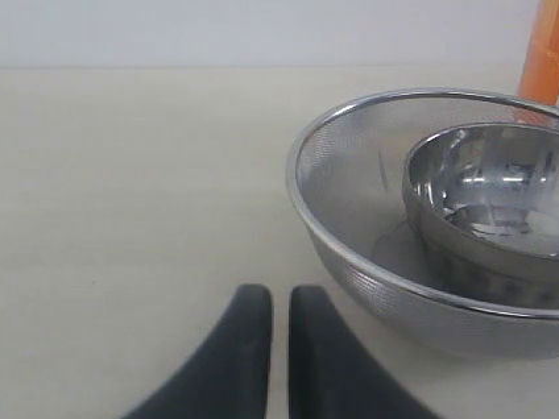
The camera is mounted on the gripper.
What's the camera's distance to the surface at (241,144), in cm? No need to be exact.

Roughly 53cm.

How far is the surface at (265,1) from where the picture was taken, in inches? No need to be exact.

Approximately 25in.

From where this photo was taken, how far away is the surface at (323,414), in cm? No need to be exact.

About 8cm from the camera.

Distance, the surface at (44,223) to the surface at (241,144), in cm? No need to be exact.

~17cm

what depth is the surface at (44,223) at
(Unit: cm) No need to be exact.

It's roughly 44cm from the lens.

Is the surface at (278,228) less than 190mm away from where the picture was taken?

no

